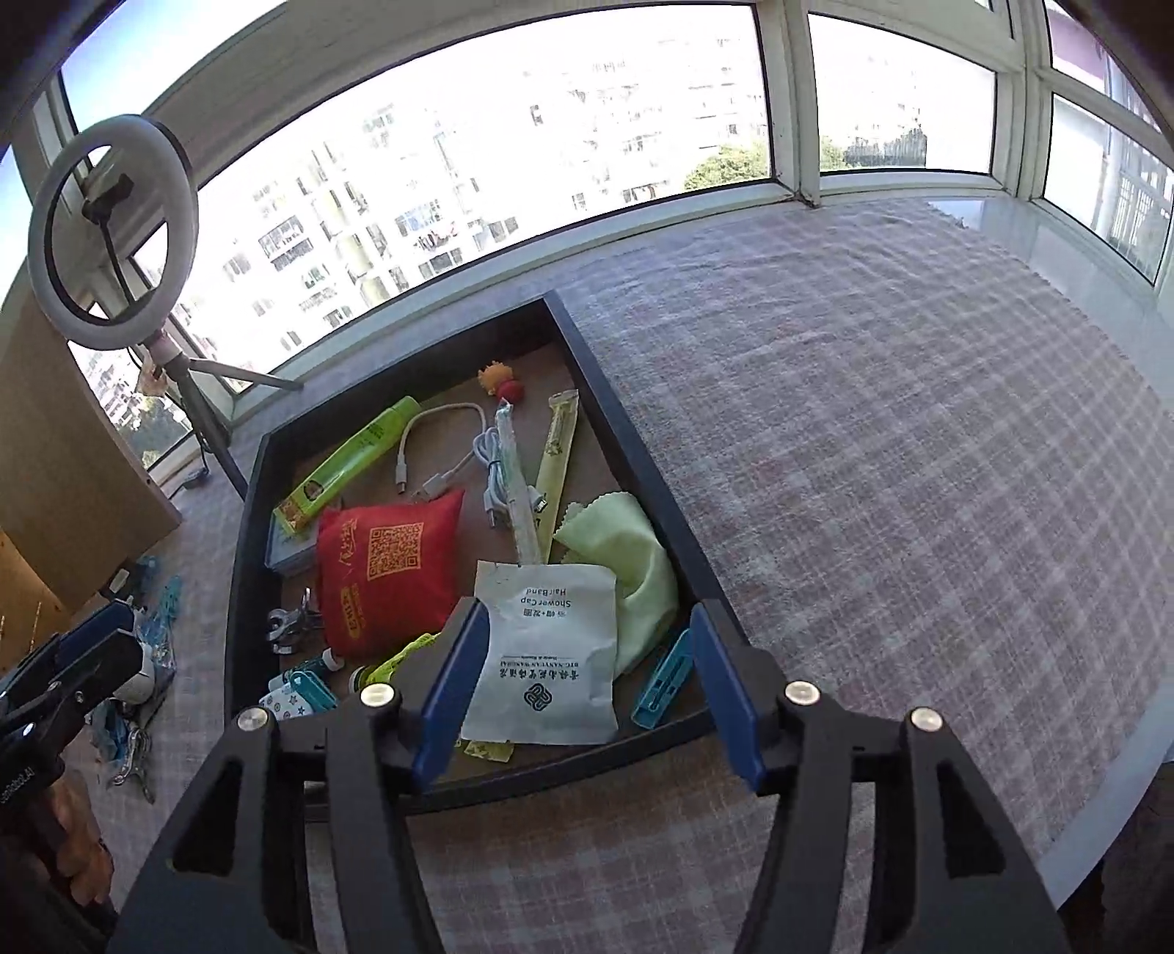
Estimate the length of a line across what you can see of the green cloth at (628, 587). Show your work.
Physical size ~ 8.5 cm
Edges: (590, 502), (655, 646)
Size in the image = sqrt((655 - 590)**2 + (646 - 502)**2) = 158 px
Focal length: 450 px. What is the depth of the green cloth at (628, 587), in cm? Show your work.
Depth = focal length * physical size / size in the image = 450 * 8.5 / 158 = 24.2 cm
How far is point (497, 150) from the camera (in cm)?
40.7
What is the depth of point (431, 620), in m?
0.231
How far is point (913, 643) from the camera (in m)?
0.189
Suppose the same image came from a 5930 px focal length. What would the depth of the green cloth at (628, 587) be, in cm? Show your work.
Depth = focal length * physical size / size in the image = 5930 * 8.5 / 158 = 319.0 cm
